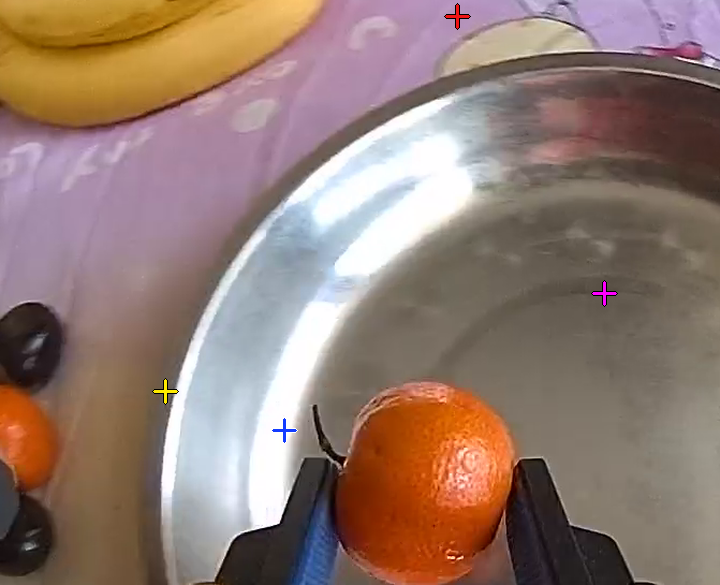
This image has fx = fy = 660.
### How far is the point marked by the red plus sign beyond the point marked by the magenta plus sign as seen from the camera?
64mm.

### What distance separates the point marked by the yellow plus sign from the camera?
170mm.

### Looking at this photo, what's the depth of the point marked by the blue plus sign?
186mm.

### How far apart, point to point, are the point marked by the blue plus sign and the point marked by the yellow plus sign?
37mm.

